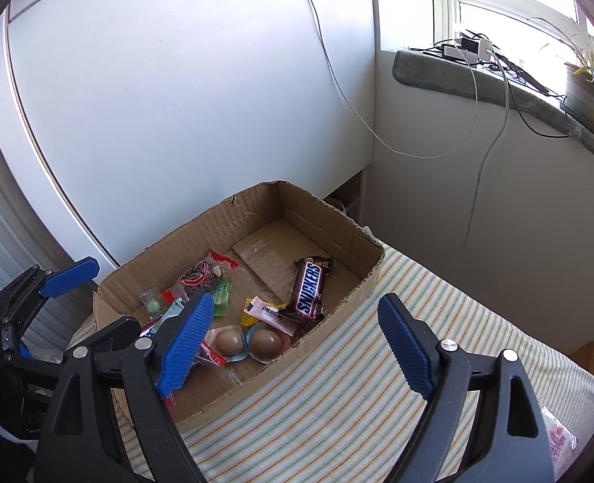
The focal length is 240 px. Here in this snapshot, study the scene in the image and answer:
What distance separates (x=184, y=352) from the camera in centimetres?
7.7

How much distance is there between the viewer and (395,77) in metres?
0.402

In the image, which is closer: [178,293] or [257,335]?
[257,335]

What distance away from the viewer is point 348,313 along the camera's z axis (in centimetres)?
20.4

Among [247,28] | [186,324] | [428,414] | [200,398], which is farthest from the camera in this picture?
[247,28]

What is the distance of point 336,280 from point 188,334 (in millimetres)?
185

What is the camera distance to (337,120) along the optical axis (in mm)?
435

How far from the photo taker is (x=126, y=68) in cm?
15.2

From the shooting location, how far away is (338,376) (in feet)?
0.608

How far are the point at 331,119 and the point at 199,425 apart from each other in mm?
501

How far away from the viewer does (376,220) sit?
0.720 metres

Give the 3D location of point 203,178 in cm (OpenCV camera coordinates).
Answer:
(-12.6, -8.4, 30.4)

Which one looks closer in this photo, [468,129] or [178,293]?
[178,293]

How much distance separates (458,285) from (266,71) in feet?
2.279

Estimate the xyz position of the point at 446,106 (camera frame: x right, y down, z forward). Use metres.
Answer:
(0.305, -0.269, 0.367)

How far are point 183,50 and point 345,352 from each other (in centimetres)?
35.4

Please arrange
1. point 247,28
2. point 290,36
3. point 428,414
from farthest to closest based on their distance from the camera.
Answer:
point 290,36, point 247,28, point 428,414

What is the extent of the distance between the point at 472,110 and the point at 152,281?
593 mm

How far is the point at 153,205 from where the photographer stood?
266mm

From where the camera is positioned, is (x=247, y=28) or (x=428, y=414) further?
(x=247, y=28)

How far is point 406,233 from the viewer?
0.652m

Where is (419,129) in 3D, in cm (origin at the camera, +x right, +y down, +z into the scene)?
(27.4, -24.5, 44.9)

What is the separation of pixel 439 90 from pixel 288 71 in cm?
30.9
